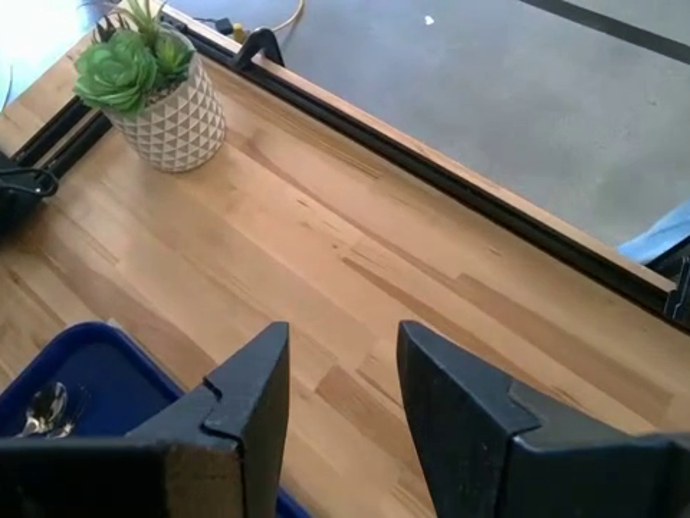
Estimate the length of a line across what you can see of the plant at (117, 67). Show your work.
Actual size ≈ 13.1 cm
Edges: (76, 94), (172, 31)
Size in the image = √((172 − 76)² + (94 − 31)²) = 115 px
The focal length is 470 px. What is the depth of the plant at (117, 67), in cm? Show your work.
Depth = focal length × actual size ÷ size in the image = 470 × 13.1 ÷ 115 = 53.5 cm
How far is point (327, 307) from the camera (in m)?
0.532
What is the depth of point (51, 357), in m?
0.546
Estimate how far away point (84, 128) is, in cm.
67.7
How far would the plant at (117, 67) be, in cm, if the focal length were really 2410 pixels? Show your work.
Depth = focal length × actual size ÷ size in the image = 2410 × 13.1 ÷ 115 = 274.5 cm
